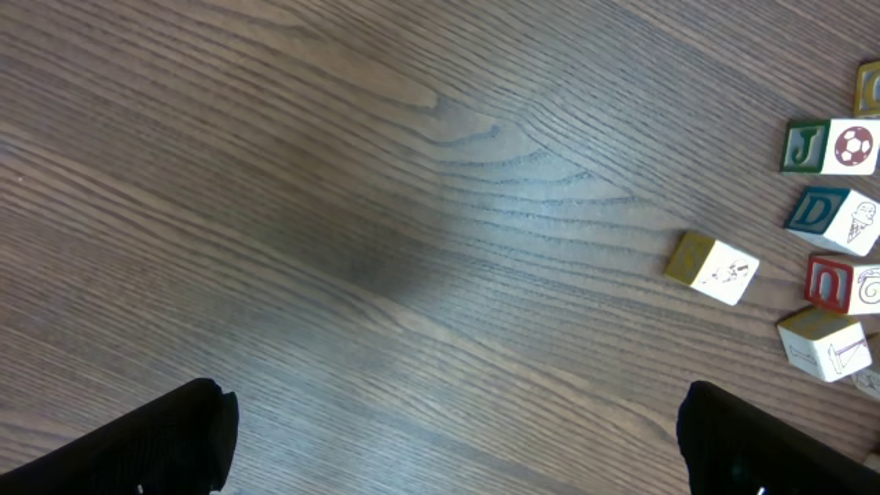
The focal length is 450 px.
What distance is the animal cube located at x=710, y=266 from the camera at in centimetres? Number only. 25.0
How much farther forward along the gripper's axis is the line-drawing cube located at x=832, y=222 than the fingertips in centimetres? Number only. 16.2
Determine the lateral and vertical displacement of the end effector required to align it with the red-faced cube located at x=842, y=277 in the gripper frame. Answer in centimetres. right: 24.0, down: 5.9
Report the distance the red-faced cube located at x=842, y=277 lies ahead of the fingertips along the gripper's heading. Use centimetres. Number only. 16.0
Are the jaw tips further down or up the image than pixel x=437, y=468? up
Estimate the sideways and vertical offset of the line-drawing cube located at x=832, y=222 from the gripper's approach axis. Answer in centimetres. right: 22.2, down: 2.4
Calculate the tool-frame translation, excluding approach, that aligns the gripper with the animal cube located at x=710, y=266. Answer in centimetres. right: 15.2, down: 4.7
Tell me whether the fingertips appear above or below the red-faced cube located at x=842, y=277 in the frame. below
